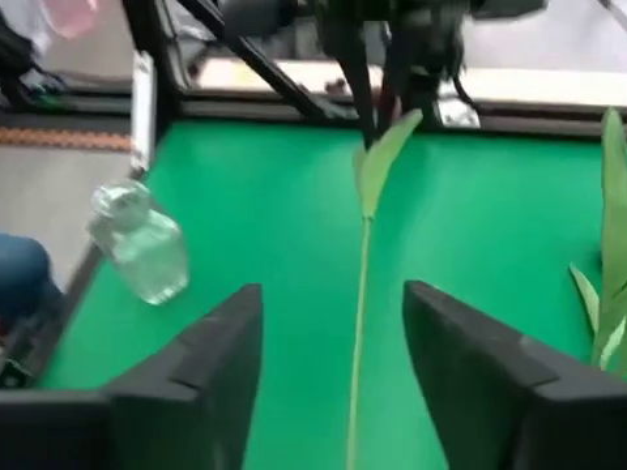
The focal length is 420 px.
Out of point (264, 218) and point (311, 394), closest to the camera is point (311, 394).
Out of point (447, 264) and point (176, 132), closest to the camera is point (447, 264).
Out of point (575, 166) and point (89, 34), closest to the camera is point (575, 166).
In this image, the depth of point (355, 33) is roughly 25.9 cm.
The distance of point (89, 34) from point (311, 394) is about 314.5 cm.
